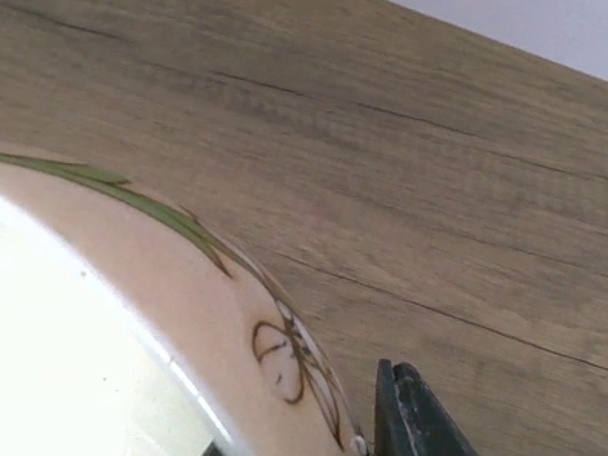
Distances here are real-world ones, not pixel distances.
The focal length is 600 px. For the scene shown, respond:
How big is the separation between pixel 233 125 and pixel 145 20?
8.2 cm

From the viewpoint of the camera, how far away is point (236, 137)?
1.059 feet

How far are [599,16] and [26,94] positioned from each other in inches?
12.19

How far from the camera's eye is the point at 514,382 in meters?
0.300

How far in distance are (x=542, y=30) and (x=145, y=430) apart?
1.020 ft

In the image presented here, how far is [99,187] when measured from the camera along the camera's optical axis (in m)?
0.077

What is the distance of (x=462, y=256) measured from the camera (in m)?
0.315

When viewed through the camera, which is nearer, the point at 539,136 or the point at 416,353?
the point at 416,353

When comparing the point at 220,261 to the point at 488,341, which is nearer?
the point at 220,261

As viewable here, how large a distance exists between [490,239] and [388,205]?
57 millimetres

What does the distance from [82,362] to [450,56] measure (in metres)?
0.293

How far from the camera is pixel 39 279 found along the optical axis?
109 millimetres

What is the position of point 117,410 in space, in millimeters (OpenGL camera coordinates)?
(-36, -35, -121)

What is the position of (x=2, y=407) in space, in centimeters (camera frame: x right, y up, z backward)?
(-5.7, -3.4, -11.8)

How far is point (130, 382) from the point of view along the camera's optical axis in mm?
119

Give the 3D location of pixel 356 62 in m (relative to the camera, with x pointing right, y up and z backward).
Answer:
(0.030, 0.096, -0.341)

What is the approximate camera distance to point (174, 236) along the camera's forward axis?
7.9cm

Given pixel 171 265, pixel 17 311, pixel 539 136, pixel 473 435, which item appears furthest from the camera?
pixel 539 136

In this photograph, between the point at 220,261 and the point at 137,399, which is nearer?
the point at 220,261

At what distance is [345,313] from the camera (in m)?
0.303

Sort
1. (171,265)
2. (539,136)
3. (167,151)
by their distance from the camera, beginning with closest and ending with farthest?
(171,265)
(167,151)
(539,136)

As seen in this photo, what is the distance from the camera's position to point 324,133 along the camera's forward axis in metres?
0.328

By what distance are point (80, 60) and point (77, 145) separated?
0.050 metres
